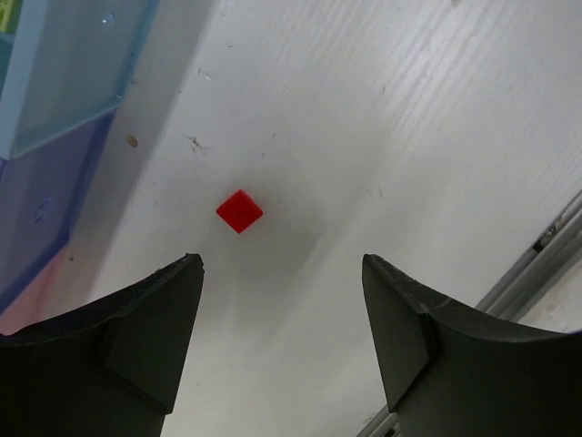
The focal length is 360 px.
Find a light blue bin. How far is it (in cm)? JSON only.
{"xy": [67, 63], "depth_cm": 8.9}
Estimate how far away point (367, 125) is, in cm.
15.6
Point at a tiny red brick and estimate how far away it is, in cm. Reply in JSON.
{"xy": [239, 211], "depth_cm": 16.7}
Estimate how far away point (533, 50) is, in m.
0.148
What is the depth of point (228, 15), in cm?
13.3
